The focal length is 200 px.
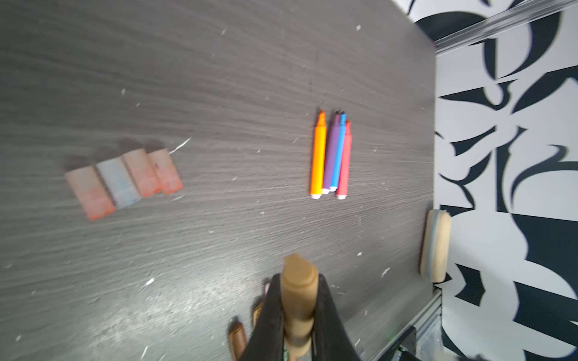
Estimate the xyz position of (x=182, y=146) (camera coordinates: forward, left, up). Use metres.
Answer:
(0.195, 0.110, 0.024)

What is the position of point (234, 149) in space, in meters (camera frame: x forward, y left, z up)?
(0.226, 0.069, 0.024)

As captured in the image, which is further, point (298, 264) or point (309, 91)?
point (309, 91)

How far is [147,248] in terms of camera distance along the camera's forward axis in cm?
17.8

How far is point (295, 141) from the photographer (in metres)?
0.28

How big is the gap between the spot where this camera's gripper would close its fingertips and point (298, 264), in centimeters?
3.2

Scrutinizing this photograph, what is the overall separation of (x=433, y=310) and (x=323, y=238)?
1.821ft

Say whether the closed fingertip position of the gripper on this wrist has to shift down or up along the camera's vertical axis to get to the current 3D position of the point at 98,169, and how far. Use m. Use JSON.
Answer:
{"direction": "up", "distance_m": 0.053}

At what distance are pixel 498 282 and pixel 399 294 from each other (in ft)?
1.02

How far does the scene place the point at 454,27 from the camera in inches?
22.63

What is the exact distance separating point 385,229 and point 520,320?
1.516 ft

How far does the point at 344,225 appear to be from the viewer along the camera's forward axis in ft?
1.15

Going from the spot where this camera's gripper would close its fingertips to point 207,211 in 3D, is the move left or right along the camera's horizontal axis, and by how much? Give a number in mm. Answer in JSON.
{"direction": "left", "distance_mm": 92}

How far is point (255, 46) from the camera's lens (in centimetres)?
24.1

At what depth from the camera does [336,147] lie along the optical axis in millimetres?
310

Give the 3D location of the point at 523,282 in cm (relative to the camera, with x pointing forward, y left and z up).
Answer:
(51.3, -57.8, -26.3)

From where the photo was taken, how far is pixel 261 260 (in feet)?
0.82

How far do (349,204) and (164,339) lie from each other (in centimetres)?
29.1

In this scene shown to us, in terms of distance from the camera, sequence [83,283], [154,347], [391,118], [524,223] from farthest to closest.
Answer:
[524,223] → [391,118] → [154,347] → [83,283]

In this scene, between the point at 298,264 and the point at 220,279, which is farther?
the point at 220,279

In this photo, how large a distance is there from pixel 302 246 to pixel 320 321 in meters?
0.23

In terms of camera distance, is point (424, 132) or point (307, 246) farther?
point (424, 132)

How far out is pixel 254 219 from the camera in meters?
0.24

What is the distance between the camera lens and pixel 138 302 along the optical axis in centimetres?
17.5

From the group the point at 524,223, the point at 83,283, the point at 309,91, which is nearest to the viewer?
the point at 83,283

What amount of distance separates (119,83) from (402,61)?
1.758ft

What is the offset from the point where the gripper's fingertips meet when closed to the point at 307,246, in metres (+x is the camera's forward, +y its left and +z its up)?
(0.203, -0.017, -0.050)
